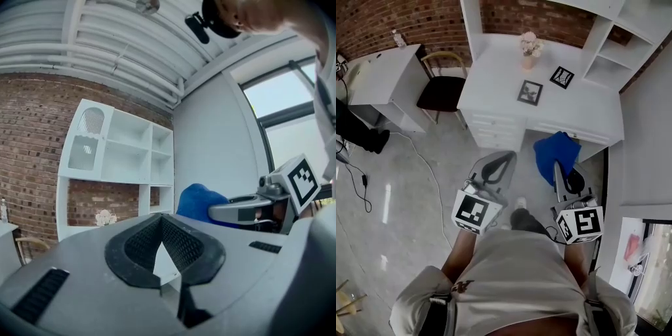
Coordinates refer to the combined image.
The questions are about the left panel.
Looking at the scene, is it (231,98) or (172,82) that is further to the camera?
(172,82)

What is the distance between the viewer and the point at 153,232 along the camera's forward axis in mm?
86

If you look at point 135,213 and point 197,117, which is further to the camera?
point 197,117

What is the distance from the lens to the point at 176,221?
91 millimetres

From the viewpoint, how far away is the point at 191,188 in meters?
0.197

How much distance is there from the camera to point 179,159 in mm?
1464

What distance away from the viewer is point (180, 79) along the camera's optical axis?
1.256m

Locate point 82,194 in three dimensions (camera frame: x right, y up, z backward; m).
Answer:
(-0.779, -0.247, -0.711)

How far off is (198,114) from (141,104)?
85.0 centimetres

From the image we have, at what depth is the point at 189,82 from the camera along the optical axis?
1247 millimetres

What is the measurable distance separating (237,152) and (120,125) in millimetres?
1242

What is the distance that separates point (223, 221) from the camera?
0.459ft

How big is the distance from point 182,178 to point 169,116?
1104 mm

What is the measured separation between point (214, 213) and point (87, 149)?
78.1cm

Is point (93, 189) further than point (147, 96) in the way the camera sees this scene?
No

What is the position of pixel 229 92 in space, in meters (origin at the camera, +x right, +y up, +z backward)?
(0.779, 0.916, -0.931)

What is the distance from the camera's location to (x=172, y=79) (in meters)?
1.290

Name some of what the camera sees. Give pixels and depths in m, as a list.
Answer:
- cloth (199, 200): 0.169 m
